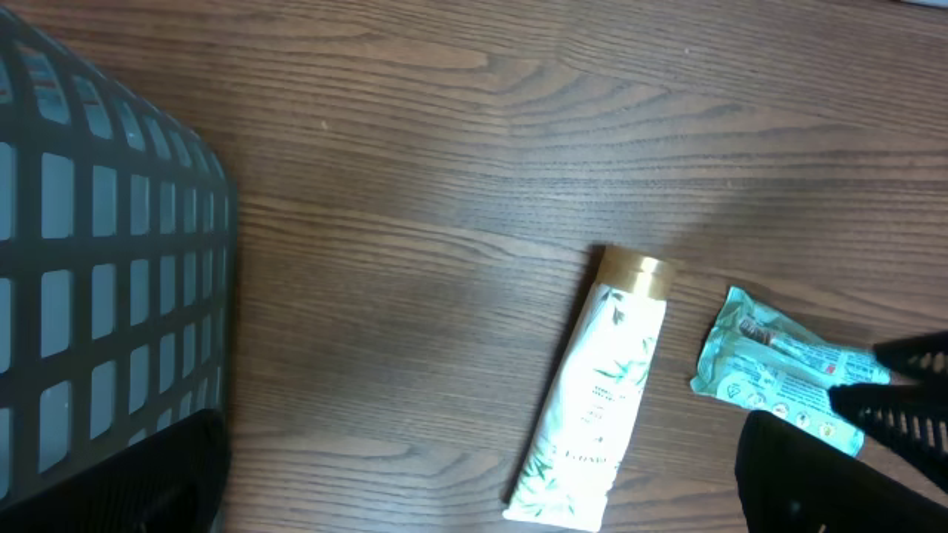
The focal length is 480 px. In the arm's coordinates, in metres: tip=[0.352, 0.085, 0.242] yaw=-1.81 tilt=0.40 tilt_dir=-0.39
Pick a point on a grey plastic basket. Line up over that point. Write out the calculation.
Grey plastic basket: pixel (102, 282)
Where the gripper would land: (451, 295)
Error right in the picture ~ -0.129 m
Error up in the picture ~ 0.023 m
Picture right, in the arm's axes = (cos(yaw), sin(yaw)) = (cos(-1.81), sin(-1.81)) = (-0.237, -0.972)
Picture up, in the arm's axes = (-sin(yaw), cos(yaw)) = (0.972, -0.237)
Move = error right * picture right + error up * picture up = -0.129 * (-0.237, -0.972) + 0.023 * (0.972, -0.237) = (0.053, 0.120) m
Target = tip + move = (0.352, 0.085) + (0.053, 0.120) = (0.405, 0.205) m
Length of the move = sqrt(0.053**2 + 0.120**2) = 0.131 m
Already lined up (within 0.02 m)? 0.131 >= 0.02, so no
